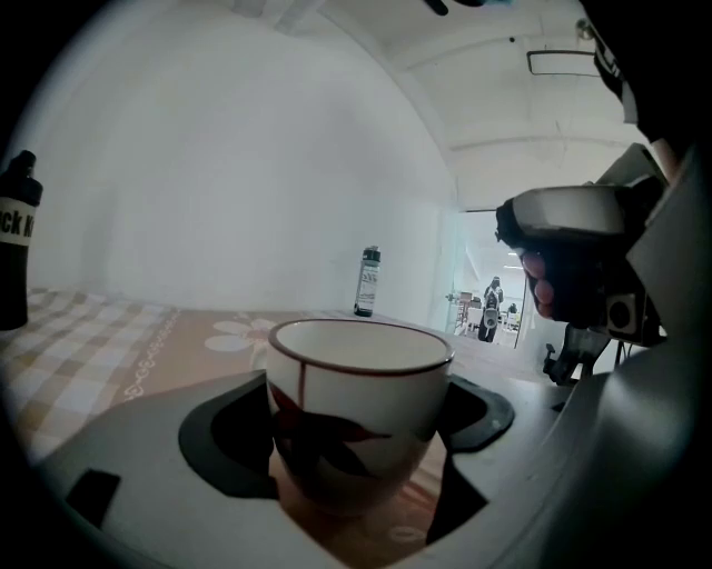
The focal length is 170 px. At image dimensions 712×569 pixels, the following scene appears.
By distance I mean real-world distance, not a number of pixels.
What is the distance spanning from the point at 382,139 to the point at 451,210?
1282 mm

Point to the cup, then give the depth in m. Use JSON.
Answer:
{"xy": [358, 411], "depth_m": 0.063}

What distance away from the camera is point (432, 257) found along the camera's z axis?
1295 mm

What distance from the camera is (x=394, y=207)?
2.760 feet

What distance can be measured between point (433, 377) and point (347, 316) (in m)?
0.51

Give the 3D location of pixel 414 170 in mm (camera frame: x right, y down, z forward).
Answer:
(395, -773, 975)

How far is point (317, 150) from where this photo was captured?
1.586ft

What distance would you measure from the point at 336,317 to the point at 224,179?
0.50m

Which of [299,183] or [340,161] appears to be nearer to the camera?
[299,183]

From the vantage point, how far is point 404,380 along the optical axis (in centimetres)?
6.4

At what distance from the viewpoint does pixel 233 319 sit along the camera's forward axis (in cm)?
31.5

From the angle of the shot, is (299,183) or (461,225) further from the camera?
(461,225)

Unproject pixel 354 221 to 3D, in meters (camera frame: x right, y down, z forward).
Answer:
(-0.007, -0.253, 0.650)

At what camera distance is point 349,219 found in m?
0.63

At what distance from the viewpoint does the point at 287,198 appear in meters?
0.45

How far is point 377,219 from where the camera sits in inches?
29.58

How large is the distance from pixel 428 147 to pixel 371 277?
1408mm

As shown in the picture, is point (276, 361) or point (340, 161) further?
point (340, 161)
